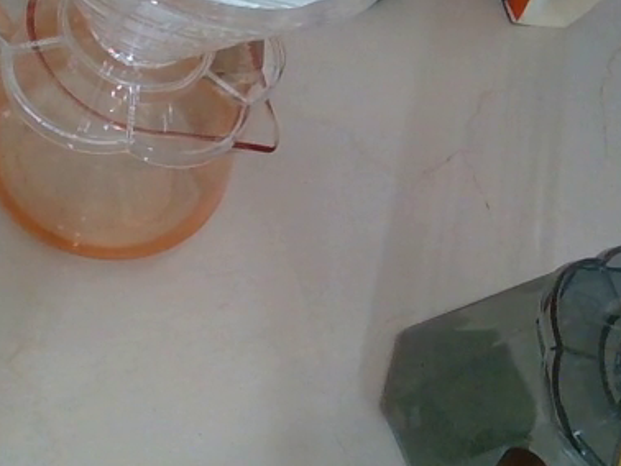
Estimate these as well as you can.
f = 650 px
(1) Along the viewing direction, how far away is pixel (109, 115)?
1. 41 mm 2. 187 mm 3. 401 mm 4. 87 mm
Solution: 2
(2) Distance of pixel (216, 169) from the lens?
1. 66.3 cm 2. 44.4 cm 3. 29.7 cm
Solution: 3
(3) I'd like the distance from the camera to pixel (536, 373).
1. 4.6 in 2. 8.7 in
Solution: 2
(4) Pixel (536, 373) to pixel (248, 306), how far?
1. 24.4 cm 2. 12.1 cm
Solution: 2
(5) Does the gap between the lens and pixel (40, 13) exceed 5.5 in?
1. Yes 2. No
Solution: 1
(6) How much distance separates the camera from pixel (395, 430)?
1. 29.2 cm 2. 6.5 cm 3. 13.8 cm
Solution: 1
